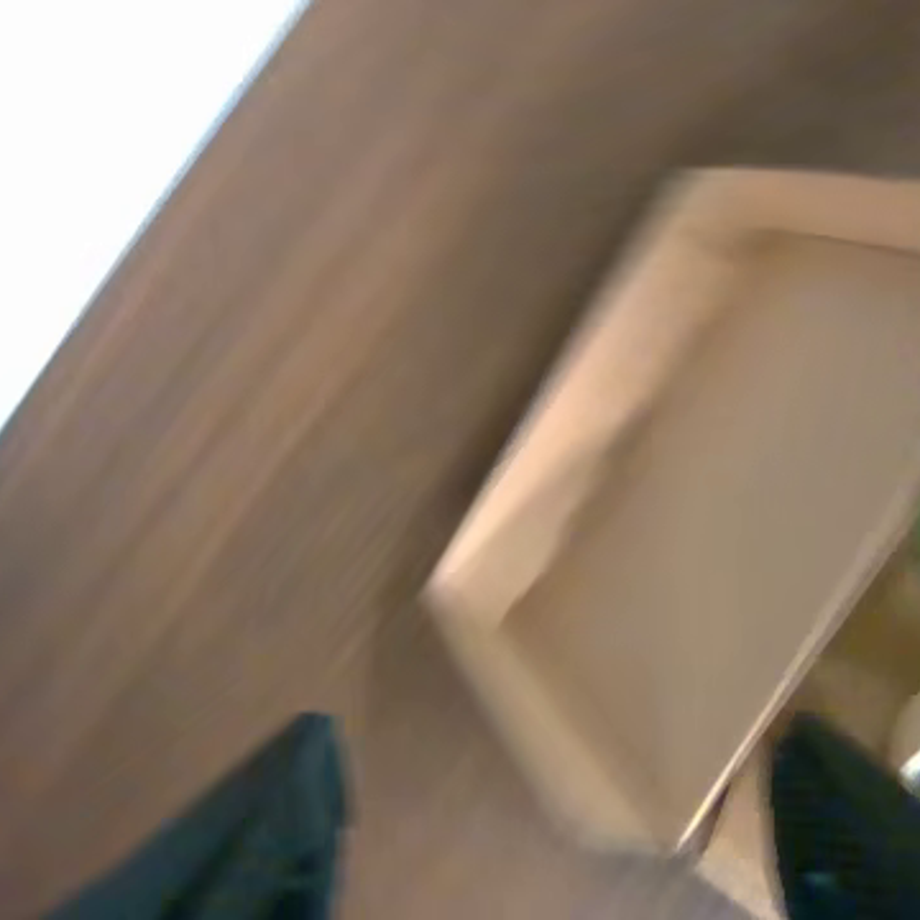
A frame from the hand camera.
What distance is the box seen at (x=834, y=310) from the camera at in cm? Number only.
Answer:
28.7
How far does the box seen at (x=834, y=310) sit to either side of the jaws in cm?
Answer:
9.1 to the right
